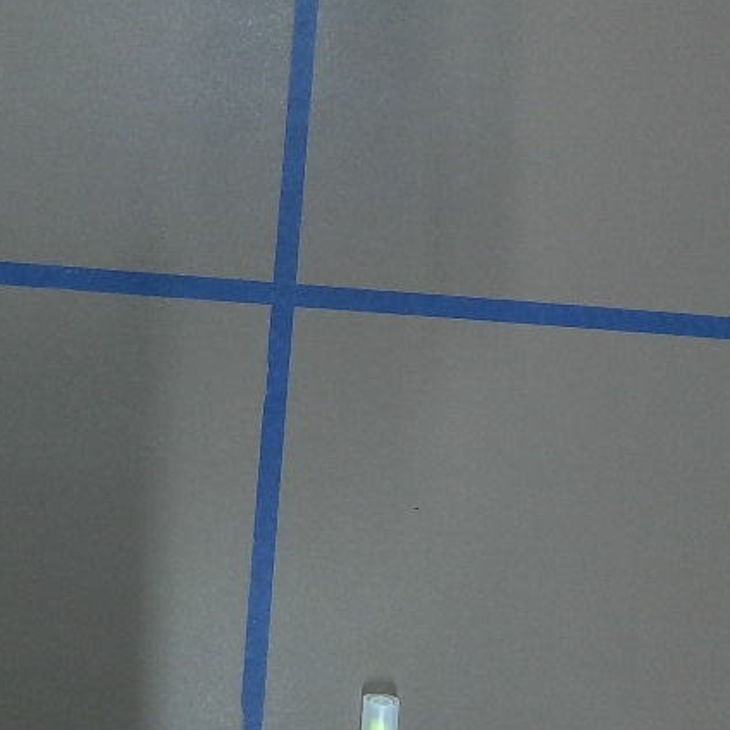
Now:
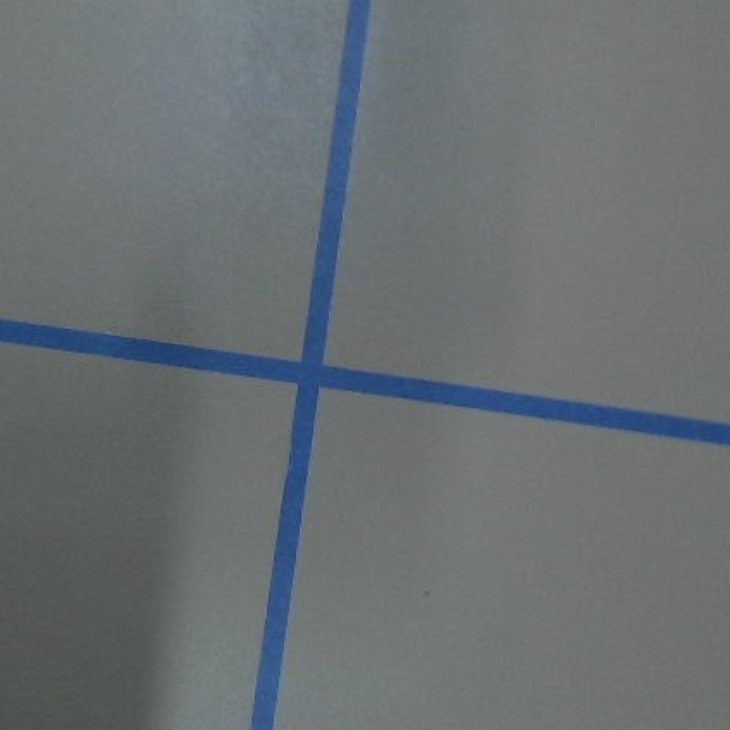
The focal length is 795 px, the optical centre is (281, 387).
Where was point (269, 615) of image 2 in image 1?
[257, 541]
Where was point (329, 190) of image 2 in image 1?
[292, 98]
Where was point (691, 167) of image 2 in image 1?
[674, 49]
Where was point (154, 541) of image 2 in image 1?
[135, 474]
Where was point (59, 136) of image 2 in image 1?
[5, 60]
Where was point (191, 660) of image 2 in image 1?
[181, 590]
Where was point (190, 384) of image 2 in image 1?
[160, 312]
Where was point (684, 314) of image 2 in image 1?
[671, 206]
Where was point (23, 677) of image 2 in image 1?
[13, 617]
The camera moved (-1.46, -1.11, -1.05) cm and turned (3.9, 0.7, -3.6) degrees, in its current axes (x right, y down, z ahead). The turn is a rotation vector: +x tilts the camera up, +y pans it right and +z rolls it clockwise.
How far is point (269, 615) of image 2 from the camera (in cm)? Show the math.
Same point in image 1: (257, 541)
Lens distortion: small
Without the rotation = (257, 541) rotated by (-3.9, -0.7, 3.6) degrees = (235, 596)
Disparity in x = 235 - 269 = -34 px
Pixels from centre = 235 - 281 = -46 px
Depth = (focal length × move right - pixels from centre × move ahead) / disparity = (795 × (-1.46) - (-46) × (-1.05)) / (-34) = (-1160.7 - 48.3) / (-34) = -1209 / (-34) = 35.6 cm
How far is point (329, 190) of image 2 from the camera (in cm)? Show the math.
Same point in image 1: (292, 98)
Lens distortion: small
Without the rotation = (292, 98) rotated by (-3.9, -0.7, 3.6) degrees = (298, 159)
Disparity in x = 298 - 329 = -31 px
Pixels from centre = 298 - 281 = 17 px
Depth = (focal length × move right - pixels from centre × move ahead) / disparity = (795 × (-1.46) - 17 × (-1.05)) / (-31) = (-1160.7 - (-17.85)) / (-31) = -1142.85 / (-31) = 36.9 cm
